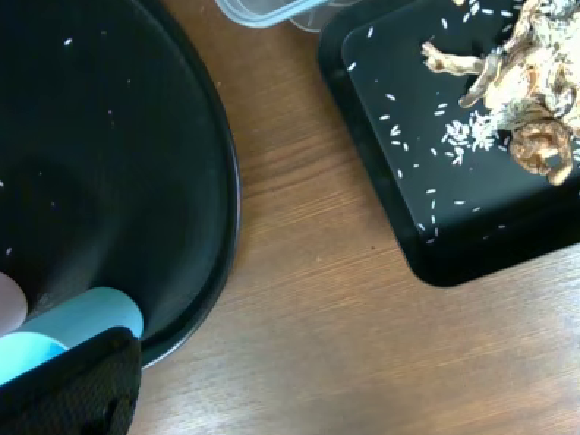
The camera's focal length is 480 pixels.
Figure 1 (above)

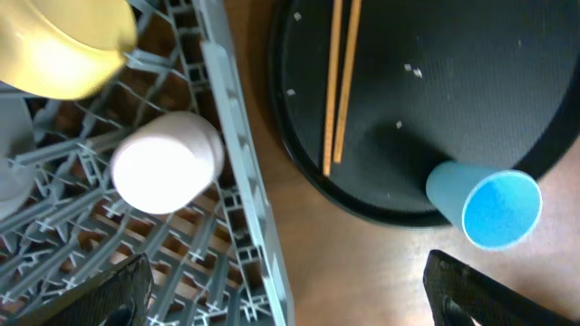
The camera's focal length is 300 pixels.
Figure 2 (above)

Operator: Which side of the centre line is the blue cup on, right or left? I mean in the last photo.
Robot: right
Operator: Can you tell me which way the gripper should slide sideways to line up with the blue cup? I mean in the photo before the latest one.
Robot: left
